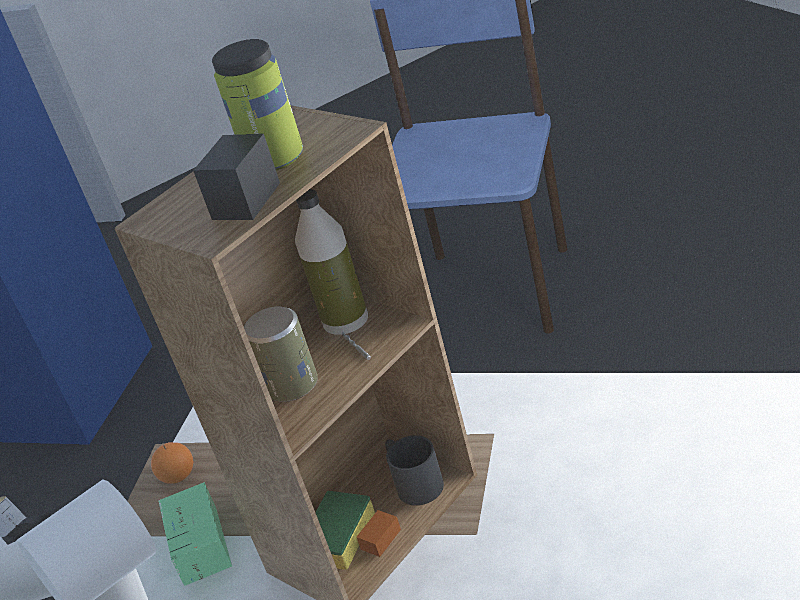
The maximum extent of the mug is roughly 10 cm.
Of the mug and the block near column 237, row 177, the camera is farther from the mug.
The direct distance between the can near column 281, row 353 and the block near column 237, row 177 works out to 29 cm.
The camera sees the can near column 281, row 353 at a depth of 146 cm.
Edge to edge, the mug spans 7 cm.
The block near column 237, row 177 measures 9 cm across.
